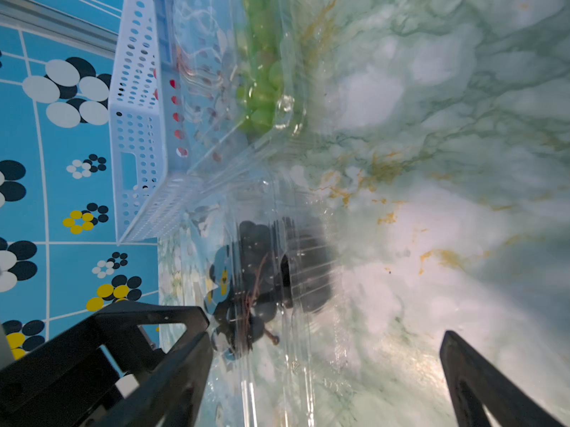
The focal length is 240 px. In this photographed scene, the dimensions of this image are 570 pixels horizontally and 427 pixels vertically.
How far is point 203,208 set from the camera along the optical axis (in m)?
0.353

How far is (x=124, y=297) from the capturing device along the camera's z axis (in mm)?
643

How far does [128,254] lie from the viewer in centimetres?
64.0

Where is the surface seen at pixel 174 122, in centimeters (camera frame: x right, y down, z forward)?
(-8.6, -6.8, 20.3)

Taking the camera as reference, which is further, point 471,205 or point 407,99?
point 407,99

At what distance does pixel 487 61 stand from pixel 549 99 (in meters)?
0.031

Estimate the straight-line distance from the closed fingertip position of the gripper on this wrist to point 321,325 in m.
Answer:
0.095

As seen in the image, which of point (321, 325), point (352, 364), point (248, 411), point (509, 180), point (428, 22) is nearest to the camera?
point (509, 180)

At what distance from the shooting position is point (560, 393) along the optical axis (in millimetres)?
81

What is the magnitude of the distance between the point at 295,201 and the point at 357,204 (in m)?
0.062

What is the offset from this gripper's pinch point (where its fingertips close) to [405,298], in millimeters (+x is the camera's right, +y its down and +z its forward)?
(55, -3, 35)

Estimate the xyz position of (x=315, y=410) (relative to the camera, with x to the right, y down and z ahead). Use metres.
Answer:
(0.025, 0.146, 0.190)

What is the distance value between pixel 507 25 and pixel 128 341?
28.0cm

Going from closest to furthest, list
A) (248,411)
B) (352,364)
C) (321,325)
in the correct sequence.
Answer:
(352,364) < (321,325) < (248,411)

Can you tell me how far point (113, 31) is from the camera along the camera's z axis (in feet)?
1.749

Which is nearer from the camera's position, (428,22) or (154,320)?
(428,22)

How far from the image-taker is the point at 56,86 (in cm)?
53.8

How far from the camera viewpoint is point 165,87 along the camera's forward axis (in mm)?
205

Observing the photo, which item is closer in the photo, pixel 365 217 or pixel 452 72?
pixel 452 72

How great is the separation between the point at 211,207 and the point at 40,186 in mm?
427

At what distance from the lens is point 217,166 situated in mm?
225

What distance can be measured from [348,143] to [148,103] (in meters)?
0.471

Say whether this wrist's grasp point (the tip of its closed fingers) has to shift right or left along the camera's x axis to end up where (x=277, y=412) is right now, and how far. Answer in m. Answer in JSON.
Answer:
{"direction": "left", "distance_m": 0.020}

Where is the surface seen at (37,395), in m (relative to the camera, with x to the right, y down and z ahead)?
(-0.135, 0.094, 0.157)

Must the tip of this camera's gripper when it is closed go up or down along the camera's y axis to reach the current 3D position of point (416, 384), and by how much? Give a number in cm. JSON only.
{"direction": "down", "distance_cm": 4.1}

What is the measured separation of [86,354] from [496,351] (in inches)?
9.39

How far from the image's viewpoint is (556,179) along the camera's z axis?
0.080m
